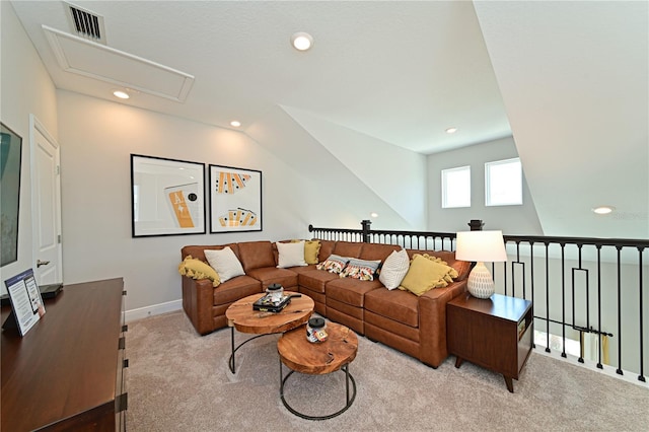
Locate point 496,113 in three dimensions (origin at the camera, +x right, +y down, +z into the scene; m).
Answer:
(2.30, -1.37, 3.32)

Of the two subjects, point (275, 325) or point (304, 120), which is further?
point (304, 120)

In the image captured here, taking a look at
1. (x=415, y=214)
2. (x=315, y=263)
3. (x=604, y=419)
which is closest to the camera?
(x=604, y=419)

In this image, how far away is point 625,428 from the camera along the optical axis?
1453 millimetres

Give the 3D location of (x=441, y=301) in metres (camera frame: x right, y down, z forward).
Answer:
(0.98, 0.72, 2.08)

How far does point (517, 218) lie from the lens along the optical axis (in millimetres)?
4359

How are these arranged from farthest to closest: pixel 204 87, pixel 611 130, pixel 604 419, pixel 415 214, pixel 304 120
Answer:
pixel 415 214
pixel 304 120
pixel 204 87
pixel 611 130
pixel 604 419

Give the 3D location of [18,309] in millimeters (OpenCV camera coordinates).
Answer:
(-1340, 411, 1088)

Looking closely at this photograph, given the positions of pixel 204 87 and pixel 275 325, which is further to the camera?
pixel 204 87

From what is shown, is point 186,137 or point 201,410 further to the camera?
point 186,137

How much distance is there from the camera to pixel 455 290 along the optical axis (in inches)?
90.0

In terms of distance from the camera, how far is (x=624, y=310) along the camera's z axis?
349 cm

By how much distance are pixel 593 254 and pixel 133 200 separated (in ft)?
20.8

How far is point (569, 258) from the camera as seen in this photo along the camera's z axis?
387cm

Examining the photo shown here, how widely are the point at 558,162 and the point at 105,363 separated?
372cm

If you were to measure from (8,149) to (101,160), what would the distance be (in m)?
1.72

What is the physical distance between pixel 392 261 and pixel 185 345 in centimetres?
229

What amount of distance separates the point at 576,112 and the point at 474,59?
918mm

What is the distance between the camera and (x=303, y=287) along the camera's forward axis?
11.0 ft

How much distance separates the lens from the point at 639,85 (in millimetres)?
1704

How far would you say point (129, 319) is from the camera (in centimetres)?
302

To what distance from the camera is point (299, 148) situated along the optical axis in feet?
12.8

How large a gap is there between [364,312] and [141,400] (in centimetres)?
190
